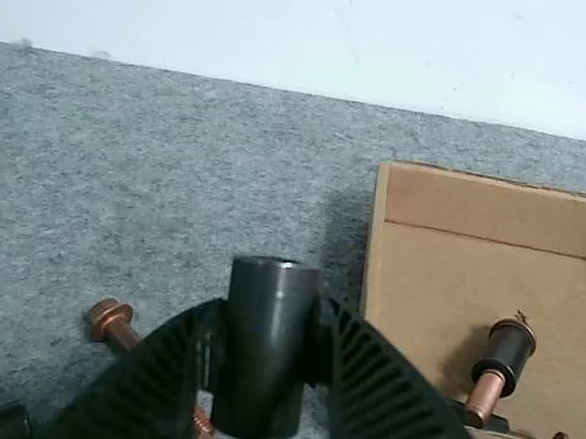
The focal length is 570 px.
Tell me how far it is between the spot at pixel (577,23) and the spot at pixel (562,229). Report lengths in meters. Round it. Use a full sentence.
From the spot at pixel (577,23) to the spot at pixel (562,229) it is 0.17 meters.

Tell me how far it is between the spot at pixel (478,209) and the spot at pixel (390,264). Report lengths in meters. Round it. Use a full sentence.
From the spot at pixel (478,209) to the spot at pixel (390,264) it is 0.06 meters.

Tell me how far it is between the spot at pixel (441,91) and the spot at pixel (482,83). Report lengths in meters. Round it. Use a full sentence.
From the spot at pixel (441,91) to the spot at pixel (482,83) it is 0.03 meters.

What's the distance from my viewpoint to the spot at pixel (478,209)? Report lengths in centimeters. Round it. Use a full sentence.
The spot at pixel (478,209) sits 32 centimeters from the camera.

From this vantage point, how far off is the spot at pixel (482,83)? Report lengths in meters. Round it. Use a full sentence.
The estimated depth of the spot at pixel (482,83) from the camera is 0.44 meters.

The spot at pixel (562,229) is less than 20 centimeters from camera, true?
no

